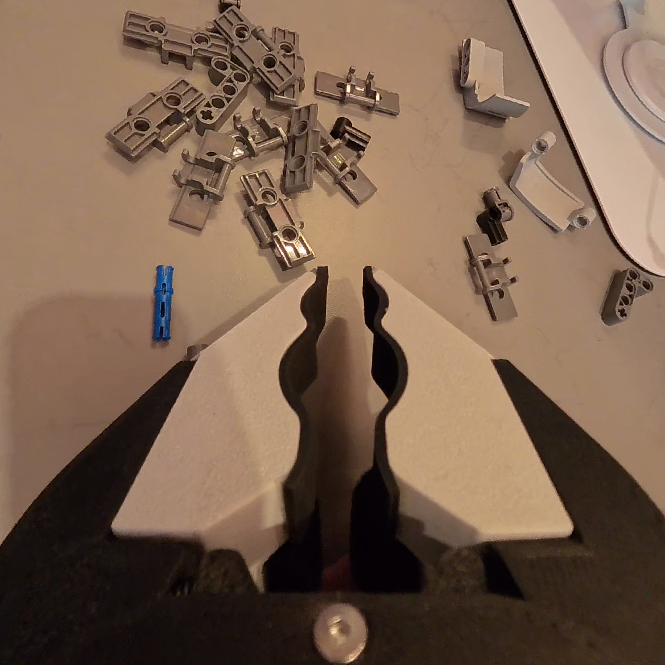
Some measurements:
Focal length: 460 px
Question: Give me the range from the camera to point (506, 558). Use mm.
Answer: Roughly 61mm.

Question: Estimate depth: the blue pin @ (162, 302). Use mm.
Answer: Looks like 144mm.

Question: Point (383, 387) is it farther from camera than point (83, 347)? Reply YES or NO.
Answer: NO.

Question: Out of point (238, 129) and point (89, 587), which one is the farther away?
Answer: Point (238, 129) is further.

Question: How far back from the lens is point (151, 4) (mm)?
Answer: It's 180mm away.

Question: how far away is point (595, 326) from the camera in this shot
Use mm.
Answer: Maybe 200mm.

